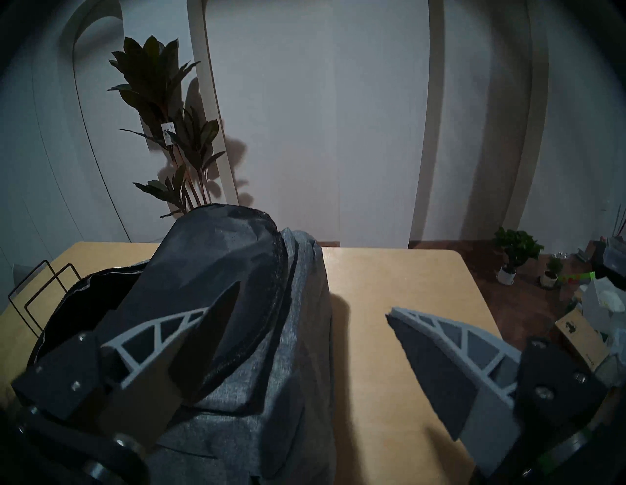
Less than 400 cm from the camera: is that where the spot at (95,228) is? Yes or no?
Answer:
Yes
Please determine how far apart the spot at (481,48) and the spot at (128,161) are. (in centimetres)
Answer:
I'd say 264.4 cm.
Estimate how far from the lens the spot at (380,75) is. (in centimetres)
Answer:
About 115.8 cm from the camera.
